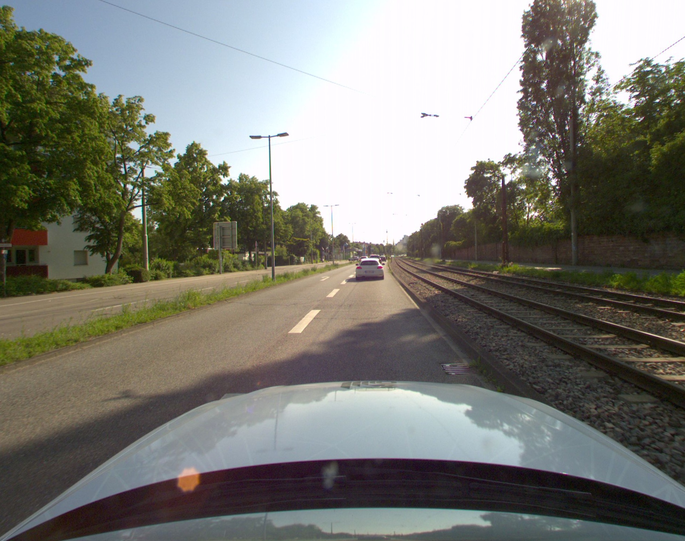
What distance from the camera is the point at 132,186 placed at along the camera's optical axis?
23.7 meters

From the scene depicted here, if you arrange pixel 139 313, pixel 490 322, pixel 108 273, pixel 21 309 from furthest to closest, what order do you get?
1. pixel 108 273
2. pixel 21 309
3. pixel 139 313
4. pixel 490 322

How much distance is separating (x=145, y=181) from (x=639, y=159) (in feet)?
103

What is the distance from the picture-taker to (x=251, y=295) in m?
14.6

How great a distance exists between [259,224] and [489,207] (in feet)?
122

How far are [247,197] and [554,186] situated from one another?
133 ft

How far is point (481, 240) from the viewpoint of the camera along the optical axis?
46.9 m

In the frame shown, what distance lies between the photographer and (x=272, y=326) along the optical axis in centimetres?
782

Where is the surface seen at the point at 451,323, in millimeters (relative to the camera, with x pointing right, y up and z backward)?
(2227, -1053, -6872)

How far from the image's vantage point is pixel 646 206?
16.9m

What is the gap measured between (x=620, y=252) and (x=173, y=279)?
34186 millimetres

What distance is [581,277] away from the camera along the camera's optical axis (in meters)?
15.0

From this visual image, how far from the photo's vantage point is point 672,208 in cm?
1482

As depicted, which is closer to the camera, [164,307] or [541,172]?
[164,307]

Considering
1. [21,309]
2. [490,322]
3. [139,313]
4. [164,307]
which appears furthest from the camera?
[21,309]

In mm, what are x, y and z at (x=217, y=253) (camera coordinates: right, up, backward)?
(-14534, 1989, -41187)

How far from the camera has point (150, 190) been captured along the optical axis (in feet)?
83.2

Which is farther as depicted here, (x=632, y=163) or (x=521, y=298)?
(x=632, y=163)

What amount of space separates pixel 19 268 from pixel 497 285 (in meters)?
32.0

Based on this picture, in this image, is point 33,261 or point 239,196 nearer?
point 33,261

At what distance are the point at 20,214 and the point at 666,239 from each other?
3184 cm

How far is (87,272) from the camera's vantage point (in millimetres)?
29323

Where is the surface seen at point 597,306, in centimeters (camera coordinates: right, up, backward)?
(625, -88, -800)
